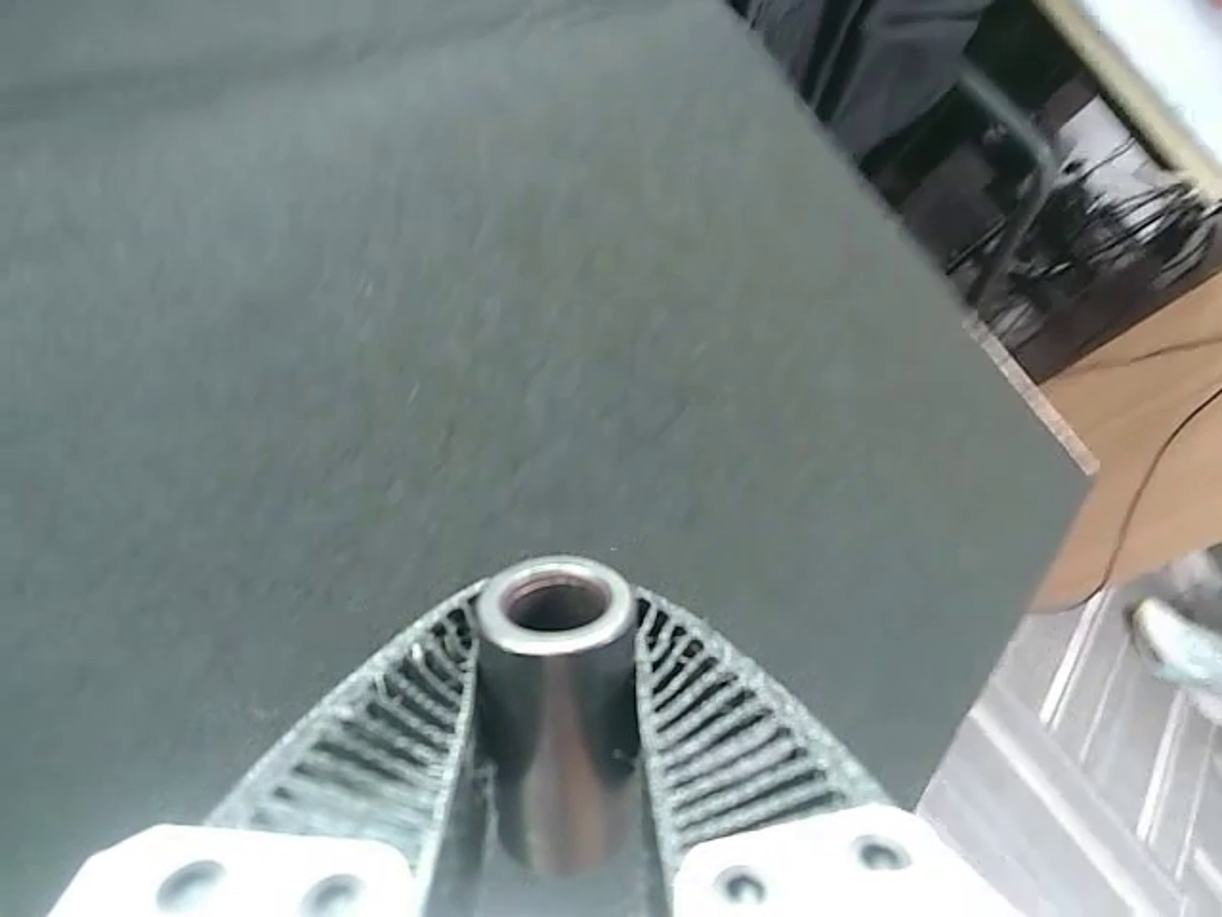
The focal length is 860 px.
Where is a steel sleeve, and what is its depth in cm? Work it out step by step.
Location: (554, 726)
Opposite edges: (552, 556), (565, 875)
Size in the image = √((565 - 552)² + (875 - 556)²) = 319 px
True size ≈ 4.3 cm
Distance = focal length · true size / size in the image = 860 · 4.3 / 319 = 11.6 cm
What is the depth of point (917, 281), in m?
0.387
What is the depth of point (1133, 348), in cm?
121.8
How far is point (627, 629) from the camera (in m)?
0.107
